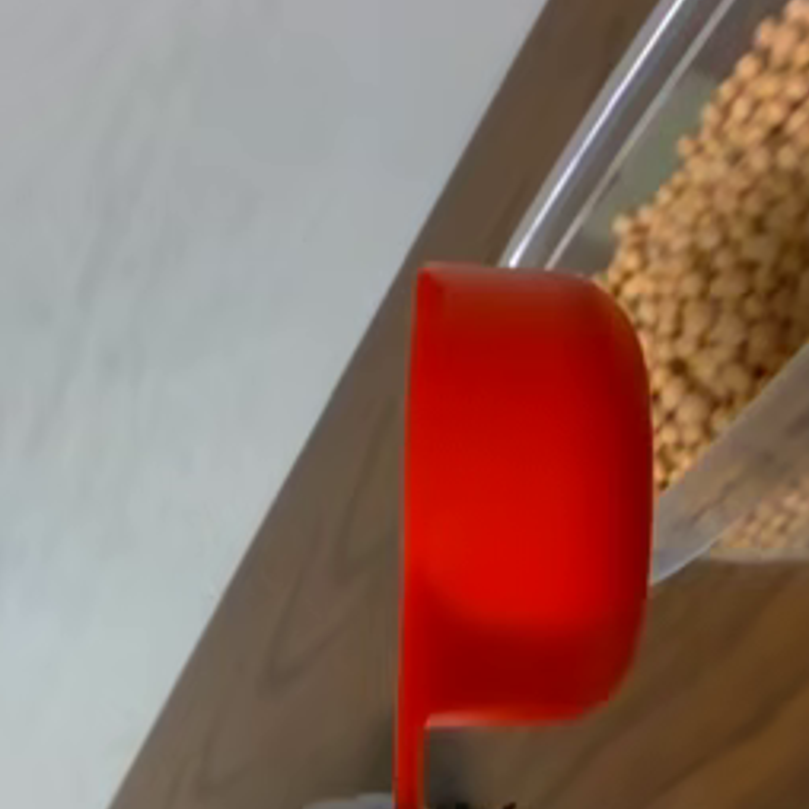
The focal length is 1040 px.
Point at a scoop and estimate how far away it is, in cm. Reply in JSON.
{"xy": [527, 418], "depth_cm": 10.0}
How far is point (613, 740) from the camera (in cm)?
31.7
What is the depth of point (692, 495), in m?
0.20
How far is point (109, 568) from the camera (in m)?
0.64
